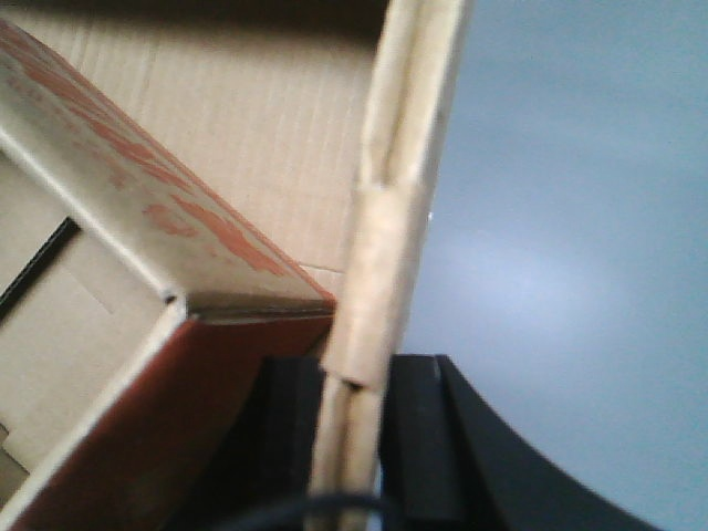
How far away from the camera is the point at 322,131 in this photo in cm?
25.2

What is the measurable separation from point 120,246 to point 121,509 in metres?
0.074

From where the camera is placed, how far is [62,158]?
137mm

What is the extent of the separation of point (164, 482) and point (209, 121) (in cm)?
16.9

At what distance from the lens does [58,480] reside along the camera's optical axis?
4.31 inches

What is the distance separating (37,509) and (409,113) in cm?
10.7

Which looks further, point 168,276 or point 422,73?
point 168,276

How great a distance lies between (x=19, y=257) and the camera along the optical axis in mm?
261

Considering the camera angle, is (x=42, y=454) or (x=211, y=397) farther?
(x=42, y=454)

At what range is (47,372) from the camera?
25.6 cm

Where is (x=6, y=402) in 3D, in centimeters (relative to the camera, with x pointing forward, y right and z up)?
(26.7, -16.9, -7.5)

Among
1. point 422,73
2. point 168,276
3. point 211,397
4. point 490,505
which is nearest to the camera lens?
point 490,505

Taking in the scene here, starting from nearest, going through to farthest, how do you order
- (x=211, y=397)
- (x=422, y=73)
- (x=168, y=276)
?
(x=422, y=73) < (x=168, y=276) < (x=211, y=397)

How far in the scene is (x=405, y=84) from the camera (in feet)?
0.304

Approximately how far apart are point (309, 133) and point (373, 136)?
0.552ft

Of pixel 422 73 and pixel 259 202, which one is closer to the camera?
pixel 422 73

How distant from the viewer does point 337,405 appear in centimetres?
8.7

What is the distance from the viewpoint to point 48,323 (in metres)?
0.257

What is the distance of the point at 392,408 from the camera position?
94 millimetres

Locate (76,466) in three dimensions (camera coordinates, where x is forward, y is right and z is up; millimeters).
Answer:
(111, -56, -44)

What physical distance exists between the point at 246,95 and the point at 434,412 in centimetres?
20.7

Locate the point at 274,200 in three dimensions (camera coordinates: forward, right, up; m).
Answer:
(0.254, -0.037, 0.022)

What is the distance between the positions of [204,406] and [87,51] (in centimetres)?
21.5
